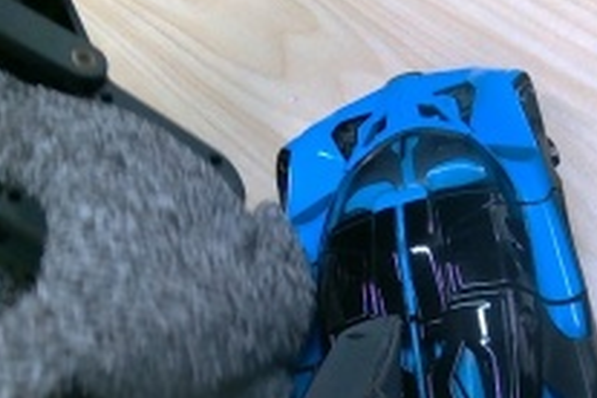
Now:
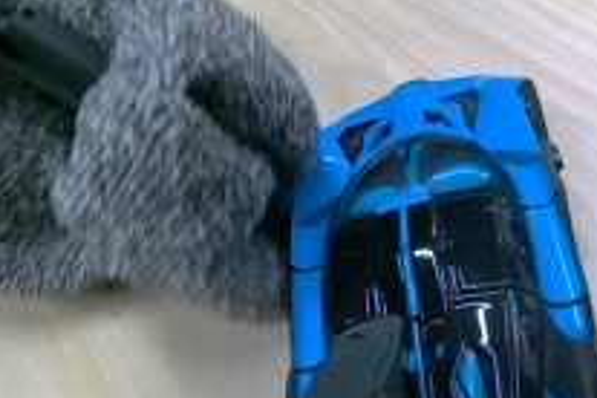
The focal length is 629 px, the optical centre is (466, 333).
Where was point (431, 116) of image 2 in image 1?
[425, 110]
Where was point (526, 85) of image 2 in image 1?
[521, 78]
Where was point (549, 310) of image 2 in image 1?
[547, 307]
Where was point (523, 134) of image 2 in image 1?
[519, 128]
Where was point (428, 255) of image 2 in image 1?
[425, 252]
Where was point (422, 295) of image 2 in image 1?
[419, 294]
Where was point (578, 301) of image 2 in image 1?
[576, 298]
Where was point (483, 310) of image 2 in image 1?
[481, 309]
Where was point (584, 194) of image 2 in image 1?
[581, 190]
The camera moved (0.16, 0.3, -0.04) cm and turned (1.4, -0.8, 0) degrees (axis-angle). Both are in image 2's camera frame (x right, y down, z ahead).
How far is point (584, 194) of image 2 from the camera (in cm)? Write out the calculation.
Match in image 1: (581, 190)
Lens distortion: small
Without the rotation = (581, 190) rotated by (-1.4, 0.8, 0) degrees = (589, 206)
Disparity in y = 206 − 194 = 12 px
Pixels from centre = 206 − 333 = -127 px
Depth = (focal length × move down − pixels from centre × move ahead) / disparity = (629 × 0.3 − (-127) × (-0.04)) / 12 = (188.7 − 5.08) / 12 = 183.62 / 12 = 15.3 cm
